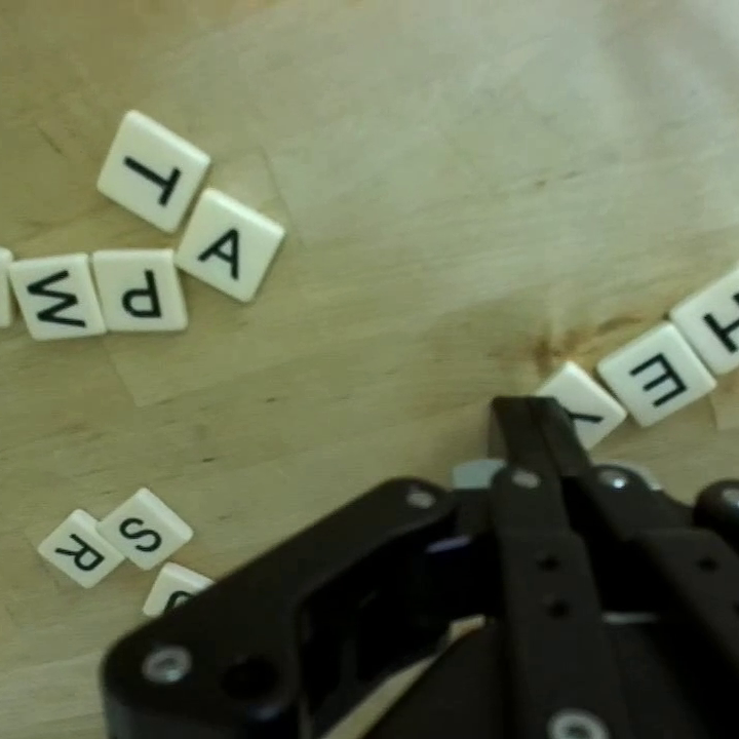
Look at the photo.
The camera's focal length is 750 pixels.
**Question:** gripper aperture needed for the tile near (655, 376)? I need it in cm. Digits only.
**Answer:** 1.8

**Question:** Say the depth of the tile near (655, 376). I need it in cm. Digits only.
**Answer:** 16.4

